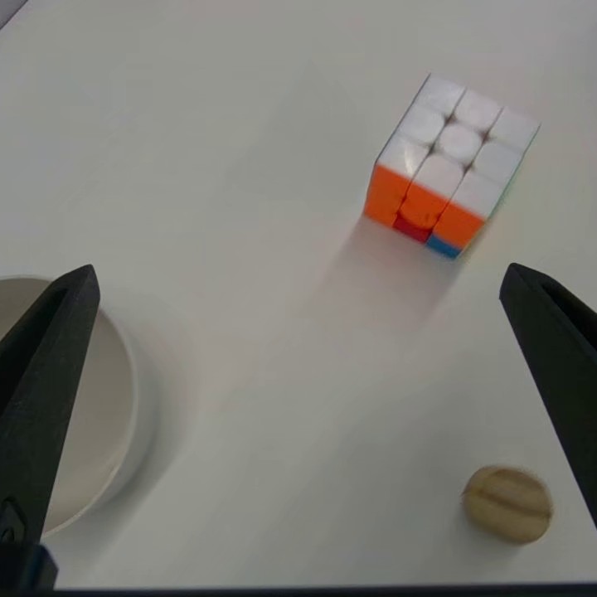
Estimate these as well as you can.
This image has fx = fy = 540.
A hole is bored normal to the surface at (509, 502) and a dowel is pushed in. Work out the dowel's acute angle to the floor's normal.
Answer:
17°
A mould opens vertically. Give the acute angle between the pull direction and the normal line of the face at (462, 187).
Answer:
1°
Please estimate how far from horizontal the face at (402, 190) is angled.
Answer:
88°
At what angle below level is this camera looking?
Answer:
75°
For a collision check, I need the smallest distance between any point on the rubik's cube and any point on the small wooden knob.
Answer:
10.1 centimeters
